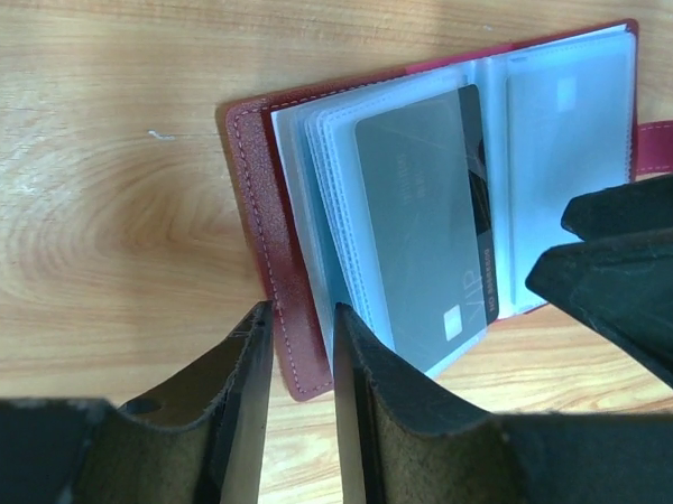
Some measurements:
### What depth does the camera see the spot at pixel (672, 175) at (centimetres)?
Roughly 15.6 centimetres from the viewpoint.

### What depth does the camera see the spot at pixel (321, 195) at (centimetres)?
Roughly 14.0 centimetres from the viewpoint.

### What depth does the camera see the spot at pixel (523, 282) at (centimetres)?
Roughly 18.1 centimetres from the viewpoint.

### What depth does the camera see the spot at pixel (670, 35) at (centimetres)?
Roughly 19.7 centimetres from the viewpoint.

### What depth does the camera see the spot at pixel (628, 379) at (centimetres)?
Roughly 25.3 centimetres from the viewpoint.

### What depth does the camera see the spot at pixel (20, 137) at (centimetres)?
Roughly 11.9 centimetres from the viewpoint.

